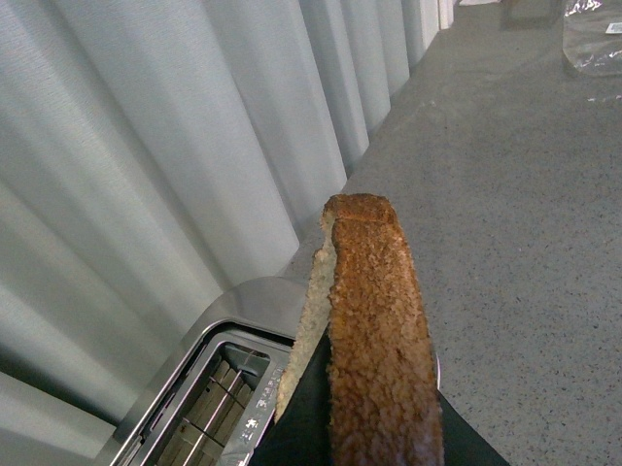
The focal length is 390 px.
Estimate the camera's range to point x=265, y=327. A rough figure will do.
Answer:
23 centimetres.
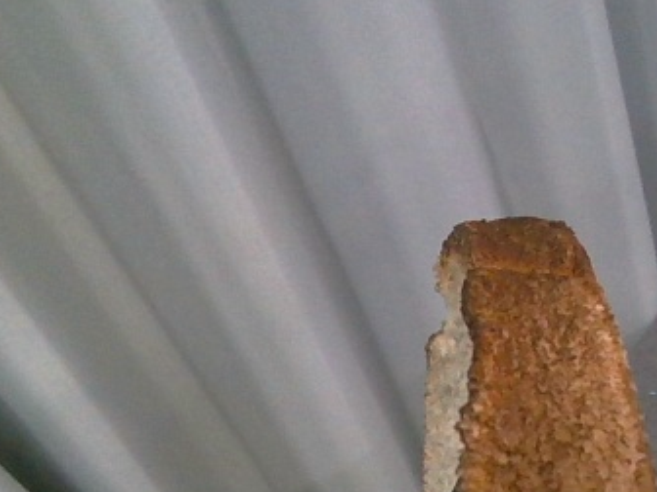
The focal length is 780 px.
Estimate the camera's range to point x=262, y=61. A rough figure will do.
Answer:
45 centimetres.
